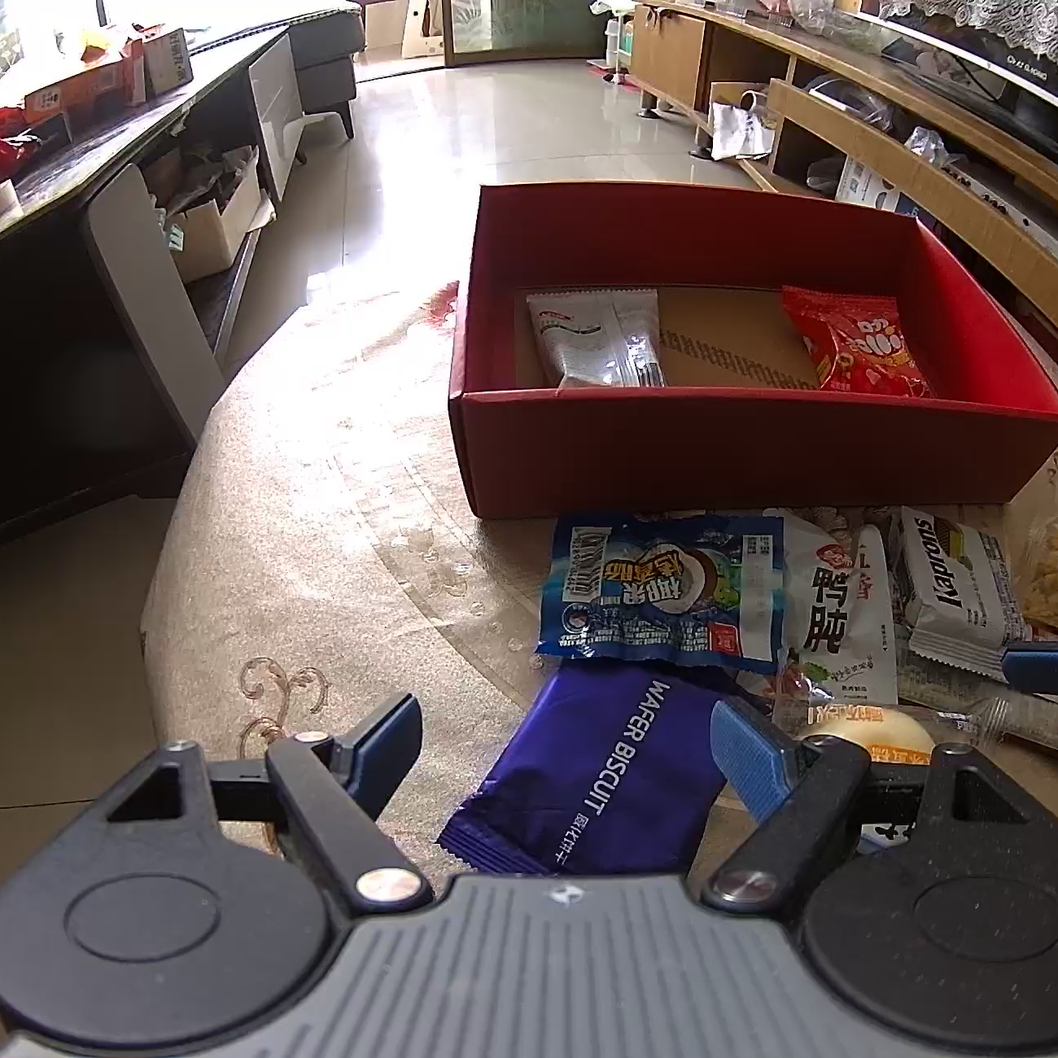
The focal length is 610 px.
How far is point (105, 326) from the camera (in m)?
0.310
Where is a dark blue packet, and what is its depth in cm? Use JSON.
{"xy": [675, 589], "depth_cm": 21.0}
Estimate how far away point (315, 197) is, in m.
1.035
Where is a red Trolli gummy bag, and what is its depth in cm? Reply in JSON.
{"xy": [856, 343], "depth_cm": 29.3}
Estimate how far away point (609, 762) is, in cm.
18.6
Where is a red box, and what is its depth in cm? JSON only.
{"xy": [535, 453], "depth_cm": 21.3}
